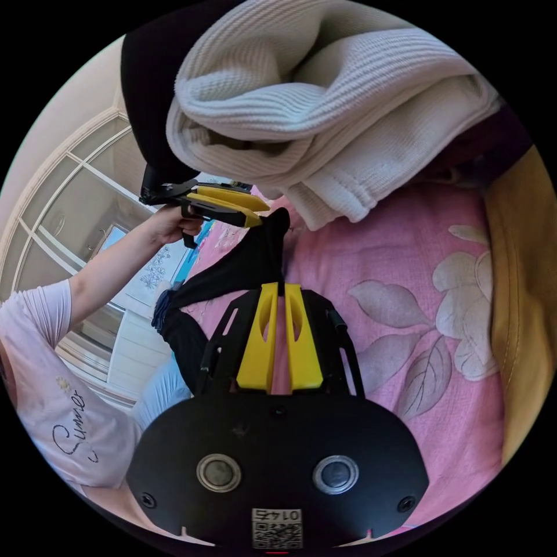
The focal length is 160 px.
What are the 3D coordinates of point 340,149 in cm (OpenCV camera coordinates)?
(3.4, -7.6, 6.9)

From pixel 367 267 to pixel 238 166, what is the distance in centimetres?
12.0

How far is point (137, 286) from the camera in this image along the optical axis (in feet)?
3.91

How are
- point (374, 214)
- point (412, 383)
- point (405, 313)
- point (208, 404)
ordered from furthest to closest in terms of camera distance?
point (374, 214), point (405, 313), point (412, 383), point (208, 404)

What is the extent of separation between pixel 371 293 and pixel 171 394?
782 millimetres

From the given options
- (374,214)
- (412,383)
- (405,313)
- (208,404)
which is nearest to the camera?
(208,404)

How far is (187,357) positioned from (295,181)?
0.44 meters

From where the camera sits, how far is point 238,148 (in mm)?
61

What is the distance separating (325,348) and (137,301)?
1742 millimetres

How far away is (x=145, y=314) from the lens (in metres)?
1.20

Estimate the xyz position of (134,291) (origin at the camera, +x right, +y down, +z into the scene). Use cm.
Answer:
(-135.2, 6.2, 117.1)

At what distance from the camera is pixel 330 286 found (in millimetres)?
147

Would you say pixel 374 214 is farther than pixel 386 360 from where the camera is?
Yes

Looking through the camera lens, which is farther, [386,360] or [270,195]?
[270,195]

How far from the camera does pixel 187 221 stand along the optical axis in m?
0.21

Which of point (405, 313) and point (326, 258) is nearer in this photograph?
point (405, 313)

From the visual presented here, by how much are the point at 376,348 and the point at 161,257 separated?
1.79 metres

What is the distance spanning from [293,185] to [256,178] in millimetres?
36

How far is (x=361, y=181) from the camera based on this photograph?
0.245 feet

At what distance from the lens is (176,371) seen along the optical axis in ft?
1.93

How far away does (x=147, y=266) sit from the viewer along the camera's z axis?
126.4cm

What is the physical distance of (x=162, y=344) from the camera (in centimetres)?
138.1

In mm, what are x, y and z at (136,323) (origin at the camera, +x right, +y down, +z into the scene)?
(-1437, 387, 1241)
